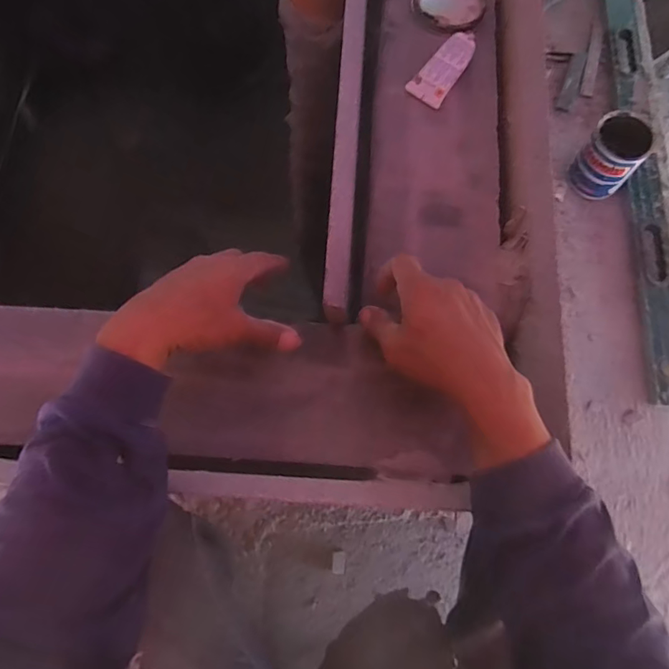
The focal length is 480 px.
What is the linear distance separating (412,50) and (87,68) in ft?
4.952

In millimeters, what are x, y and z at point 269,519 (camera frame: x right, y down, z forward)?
(-104, 296, 773)

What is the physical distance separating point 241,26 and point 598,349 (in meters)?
1.507

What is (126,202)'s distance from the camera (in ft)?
6.122

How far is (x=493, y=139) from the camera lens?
0.550m

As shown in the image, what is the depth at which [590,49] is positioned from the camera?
1.011 m

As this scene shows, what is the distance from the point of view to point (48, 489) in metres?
0.303

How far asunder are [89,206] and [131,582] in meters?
1.778

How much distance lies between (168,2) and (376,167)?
1.458 metres

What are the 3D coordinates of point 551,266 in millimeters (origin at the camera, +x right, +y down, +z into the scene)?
(198, -62, 442)

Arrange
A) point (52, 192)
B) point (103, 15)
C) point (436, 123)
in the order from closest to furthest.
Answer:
1. point (436, 123)
2. point (103, 15)
3. point (52, 192)

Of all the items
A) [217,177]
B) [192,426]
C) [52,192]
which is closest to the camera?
[192,426]

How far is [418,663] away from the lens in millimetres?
460

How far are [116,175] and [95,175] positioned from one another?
0.072 m

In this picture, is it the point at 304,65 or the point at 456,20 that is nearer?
the point at 456,20

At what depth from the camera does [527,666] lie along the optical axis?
323 millimetres

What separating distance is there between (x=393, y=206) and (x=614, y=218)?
0.595m

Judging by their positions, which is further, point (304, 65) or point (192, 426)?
point (304, 65)

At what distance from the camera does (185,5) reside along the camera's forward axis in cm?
156.3

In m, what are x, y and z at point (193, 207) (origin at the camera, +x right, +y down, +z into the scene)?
(-0.563, -0.506, 1.934)

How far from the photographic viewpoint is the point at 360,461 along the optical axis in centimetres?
45.7

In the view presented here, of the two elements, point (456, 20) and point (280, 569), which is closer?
point (456, 20)

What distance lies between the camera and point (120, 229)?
1.873 meters
